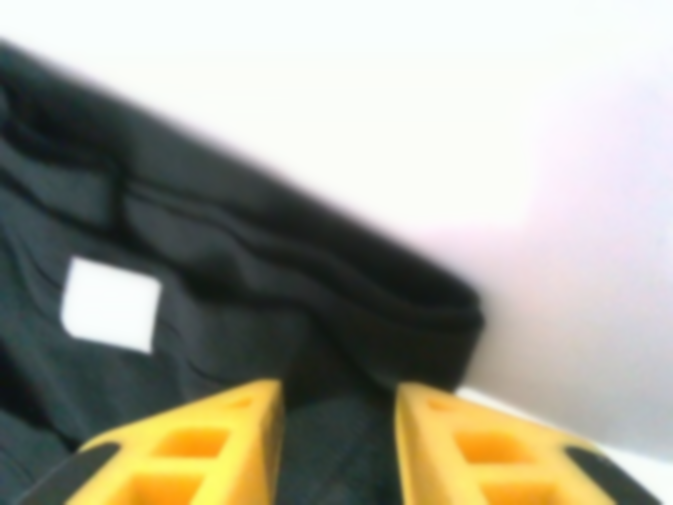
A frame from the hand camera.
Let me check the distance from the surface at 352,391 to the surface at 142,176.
86 mm
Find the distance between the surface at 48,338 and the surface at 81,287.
34 mm
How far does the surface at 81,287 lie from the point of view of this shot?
132 mm
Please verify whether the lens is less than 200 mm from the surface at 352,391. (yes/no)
yes
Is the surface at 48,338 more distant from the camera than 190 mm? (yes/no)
no
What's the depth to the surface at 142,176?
122 mm
